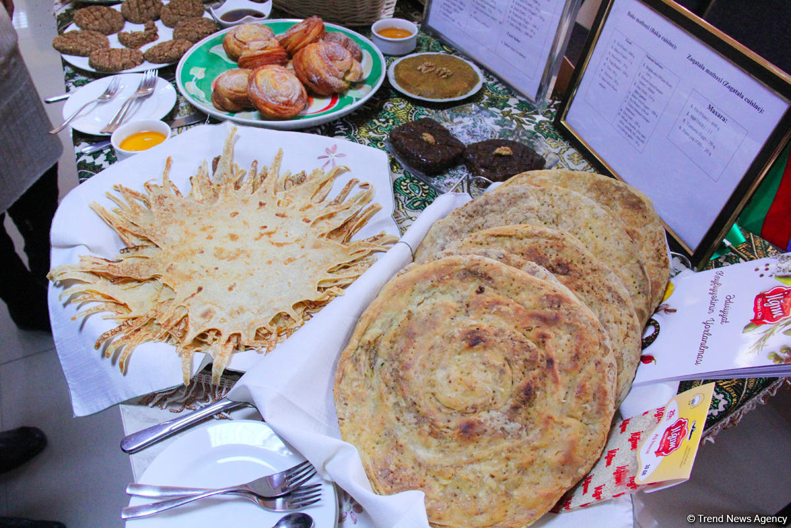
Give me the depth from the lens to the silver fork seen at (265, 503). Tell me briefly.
Roughly 479 mm from the viewpoint.
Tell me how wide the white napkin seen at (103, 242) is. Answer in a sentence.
My estimate is 388 mm.
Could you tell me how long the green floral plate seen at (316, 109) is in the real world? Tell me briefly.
About 315 mm.
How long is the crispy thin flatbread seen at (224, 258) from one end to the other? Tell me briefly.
356 mm.
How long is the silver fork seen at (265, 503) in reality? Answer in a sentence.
It comes to about 165 mm.
